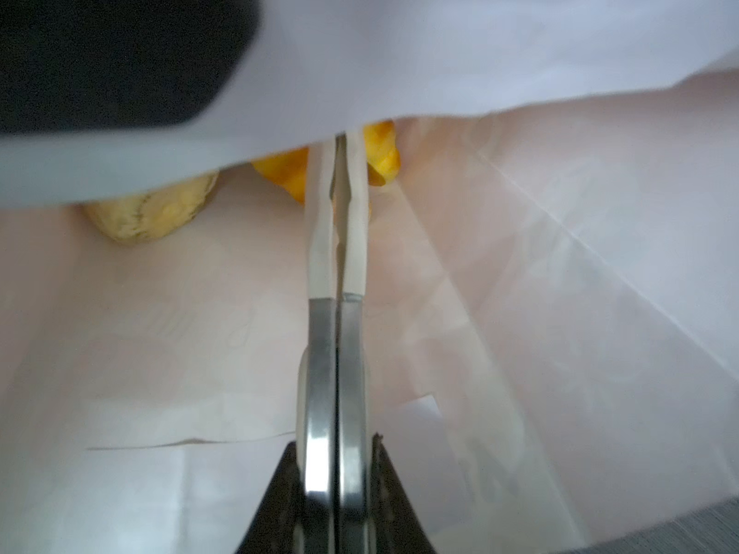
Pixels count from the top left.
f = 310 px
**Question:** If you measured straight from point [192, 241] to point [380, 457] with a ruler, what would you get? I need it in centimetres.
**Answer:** 18

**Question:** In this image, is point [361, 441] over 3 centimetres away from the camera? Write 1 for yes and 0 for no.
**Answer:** 1

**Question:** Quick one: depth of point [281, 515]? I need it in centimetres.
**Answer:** 6

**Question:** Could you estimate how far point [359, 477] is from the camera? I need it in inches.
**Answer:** 3

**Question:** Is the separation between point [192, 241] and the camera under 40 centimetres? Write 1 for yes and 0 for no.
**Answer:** 1

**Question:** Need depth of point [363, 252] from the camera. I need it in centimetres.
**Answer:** 8

